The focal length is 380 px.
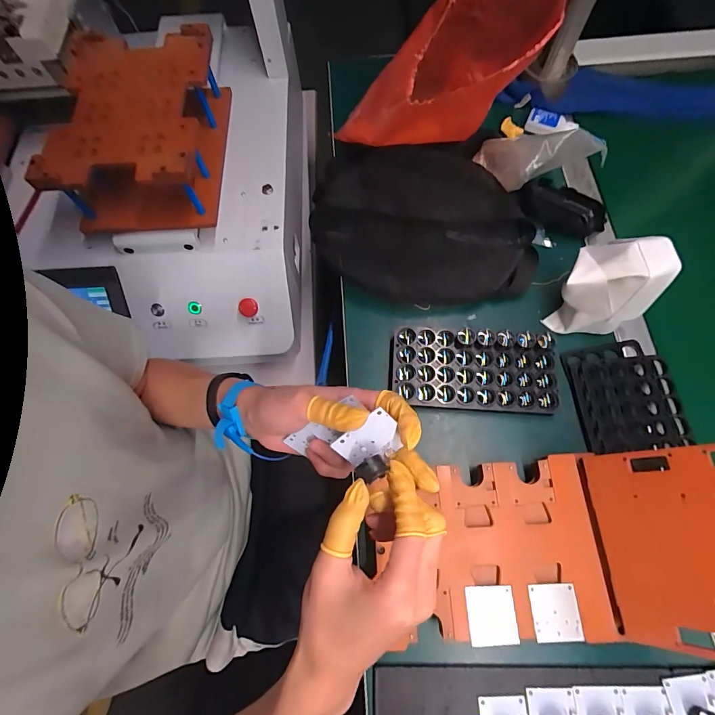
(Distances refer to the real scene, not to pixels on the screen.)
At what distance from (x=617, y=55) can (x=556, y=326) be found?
54.2cm

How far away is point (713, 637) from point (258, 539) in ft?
1.596

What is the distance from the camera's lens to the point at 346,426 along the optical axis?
10.39 inches

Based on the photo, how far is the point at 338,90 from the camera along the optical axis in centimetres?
70.3

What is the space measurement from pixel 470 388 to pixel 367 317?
16.0cm

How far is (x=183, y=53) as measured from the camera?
1.697ft

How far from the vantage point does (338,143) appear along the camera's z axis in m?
0.606

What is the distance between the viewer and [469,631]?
361 millimetres

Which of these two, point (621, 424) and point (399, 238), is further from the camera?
point (399, 238)

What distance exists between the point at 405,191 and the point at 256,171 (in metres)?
0.272

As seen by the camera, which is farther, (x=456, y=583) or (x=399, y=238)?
(x=399, y=238)

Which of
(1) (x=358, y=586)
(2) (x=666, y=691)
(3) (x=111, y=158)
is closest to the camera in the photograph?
(1) (x=358, y=586)

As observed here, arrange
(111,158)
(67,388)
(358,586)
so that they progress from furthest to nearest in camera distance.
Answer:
(111,158) → (67,388) → (358,586)

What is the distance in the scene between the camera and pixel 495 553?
1.248ft

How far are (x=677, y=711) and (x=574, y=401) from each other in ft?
0.972

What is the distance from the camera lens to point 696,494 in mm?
322

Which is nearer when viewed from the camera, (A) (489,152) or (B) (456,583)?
(B) (456,583)

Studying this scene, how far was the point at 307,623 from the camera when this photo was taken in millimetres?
242

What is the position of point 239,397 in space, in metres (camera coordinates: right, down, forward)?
(-0.104, 0.035, 0.336)

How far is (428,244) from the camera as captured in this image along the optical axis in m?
0.511

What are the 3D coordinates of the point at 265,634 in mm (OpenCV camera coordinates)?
(-125, 374, 514)

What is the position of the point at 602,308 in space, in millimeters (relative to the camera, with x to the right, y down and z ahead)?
(280, -56, 433)

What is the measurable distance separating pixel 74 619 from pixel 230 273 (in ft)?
1.461
